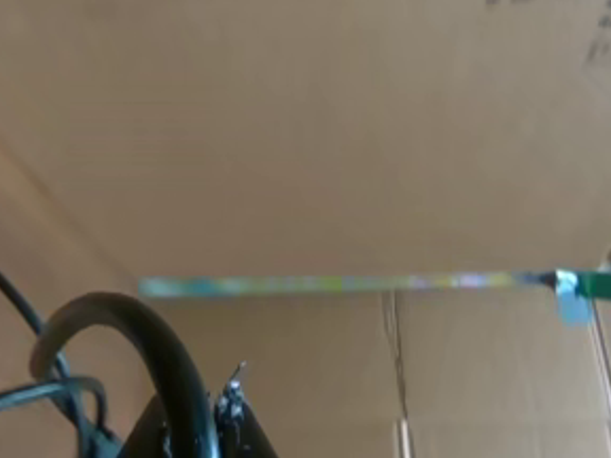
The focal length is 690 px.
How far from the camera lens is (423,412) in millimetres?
1154

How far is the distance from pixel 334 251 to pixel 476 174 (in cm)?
28.9

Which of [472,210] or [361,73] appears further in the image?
[472,210]

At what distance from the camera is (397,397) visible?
1165mm

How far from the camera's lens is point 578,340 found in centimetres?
118.2

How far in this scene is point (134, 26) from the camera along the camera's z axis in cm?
59.6

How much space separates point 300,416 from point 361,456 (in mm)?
113

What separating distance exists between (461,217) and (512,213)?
0.07 m

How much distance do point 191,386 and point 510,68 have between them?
663 mm

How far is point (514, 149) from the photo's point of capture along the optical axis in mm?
836

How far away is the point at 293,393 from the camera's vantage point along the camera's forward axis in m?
1.18

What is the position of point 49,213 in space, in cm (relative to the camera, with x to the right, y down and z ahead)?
(-33.5, -2.0, 86.8)

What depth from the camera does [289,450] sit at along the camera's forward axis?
45.11 inches

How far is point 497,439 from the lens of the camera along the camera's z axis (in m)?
1.14

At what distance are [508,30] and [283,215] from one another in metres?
0.42

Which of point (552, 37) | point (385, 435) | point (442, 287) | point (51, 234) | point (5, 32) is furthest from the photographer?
point (442, 287)

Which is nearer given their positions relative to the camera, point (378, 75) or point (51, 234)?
point (378, 75)

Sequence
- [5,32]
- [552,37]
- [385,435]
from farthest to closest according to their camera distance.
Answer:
[385,435] > [552,37] > [5,32]

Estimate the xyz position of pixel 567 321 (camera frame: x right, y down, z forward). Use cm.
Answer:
(41.6, 14.6, 119.3)

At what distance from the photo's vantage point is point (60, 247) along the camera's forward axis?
2.934 feet

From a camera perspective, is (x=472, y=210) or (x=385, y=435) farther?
(x=385, y=435)

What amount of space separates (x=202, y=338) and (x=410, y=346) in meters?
0.36

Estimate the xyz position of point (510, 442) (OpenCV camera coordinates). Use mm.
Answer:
(307, 325, 1133)
